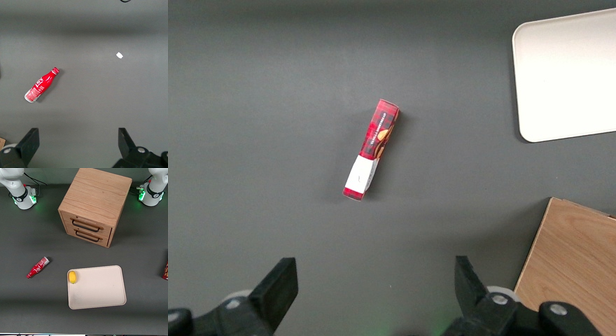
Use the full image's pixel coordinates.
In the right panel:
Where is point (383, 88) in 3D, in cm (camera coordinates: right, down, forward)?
(-2.3, -19.3, 62.9)

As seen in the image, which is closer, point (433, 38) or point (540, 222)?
point (433, 38)

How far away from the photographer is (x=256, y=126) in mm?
649

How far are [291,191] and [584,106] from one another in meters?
0.719

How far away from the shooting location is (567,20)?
0.597 m

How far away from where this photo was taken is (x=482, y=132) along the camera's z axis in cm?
63.6

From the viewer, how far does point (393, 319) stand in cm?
70.6

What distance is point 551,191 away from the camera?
2.132 ft

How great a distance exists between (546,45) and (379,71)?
0.379 meters

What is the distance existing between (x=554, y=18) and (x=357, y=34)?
0.437 m

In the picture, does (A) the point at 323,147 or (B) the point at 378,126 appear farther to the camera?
(A) the point at 323,147

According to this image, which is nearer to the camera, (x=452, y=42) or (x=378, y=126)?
(x=378, y=126)

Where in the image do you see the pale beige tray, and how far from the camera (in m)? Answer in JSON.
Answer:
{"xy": [567, 76], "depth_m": 0.613}

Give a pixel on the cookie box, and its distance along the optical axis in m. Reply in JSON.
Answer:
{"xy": [371, 148], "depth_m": 0.547}

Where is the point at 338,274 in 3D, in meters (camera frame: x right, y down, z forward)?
(-0.142, 0.264, 0.694)

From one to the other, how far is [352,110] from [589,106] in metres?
0.547

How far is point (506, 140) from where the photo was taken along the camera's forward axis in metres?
0.637

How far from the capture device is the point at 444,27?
1.994ft

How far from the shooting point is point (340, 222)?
67.5 centimetres
